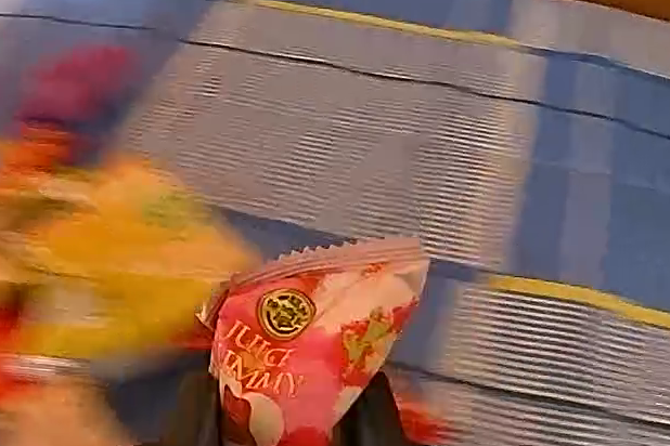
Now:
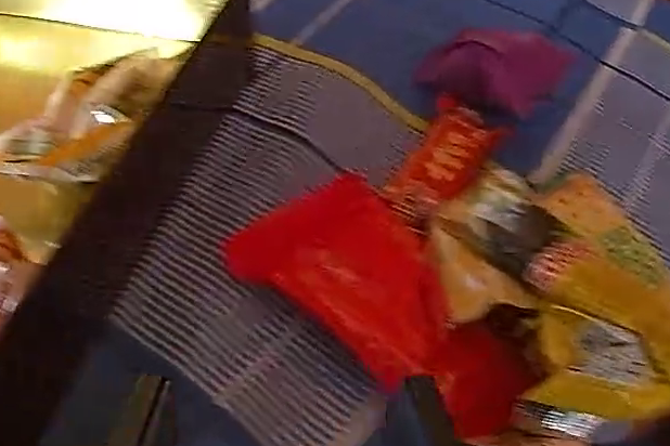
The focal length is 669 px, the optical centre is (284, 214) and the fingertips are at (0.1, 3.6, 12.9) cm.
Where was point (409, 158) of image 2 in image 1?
out of view
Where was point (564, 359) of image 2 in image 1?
[47, 317]
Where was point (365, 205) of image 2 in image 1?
out of view
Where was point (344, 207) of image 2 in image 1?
out of view
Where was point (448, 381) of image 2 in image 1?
out of view
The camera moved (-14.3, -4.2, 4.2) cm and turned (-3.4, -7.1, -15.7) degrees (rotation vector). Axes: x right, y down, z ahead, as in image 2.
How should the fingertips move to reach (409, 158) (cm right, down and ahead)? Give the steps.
In image 1: out of view, so can't triangulate
Depth by eye ≈ 25.6 cm
Right of the camera = (x - centre x) * depth / focal length = (409 - 284) * 25.6 / 669 = 4.8 cm
Down from the camera = (y - centre y) * depth / focal length = (158 - 214) * 25.6 / 669 = -2.1 cm
Offset = (right, down, depth) - fingertips = (4.8, -2.1, 25.6) - (0.1, 3.6, 12.9) = (4.7, -5.7, 12.7) cm
Between the fingers? no
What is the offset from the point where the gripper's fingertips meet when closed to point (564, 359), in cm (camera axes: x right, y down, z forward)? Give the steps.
In image 1: (47, 317)
Lens distortion: too large to triangulate
Depth by eye ≈ 17.9 cm
Right of the camera ≈ 8.1 cm
Down from the camera ≈ 4.2 cm
Offset = (right, down, depth) - fingertips = (8.1, 4.2, 17.9) - (0.1, 3.6, 12.9) = (8.0, 0.6, 5.0) cm
Between the fingers? no
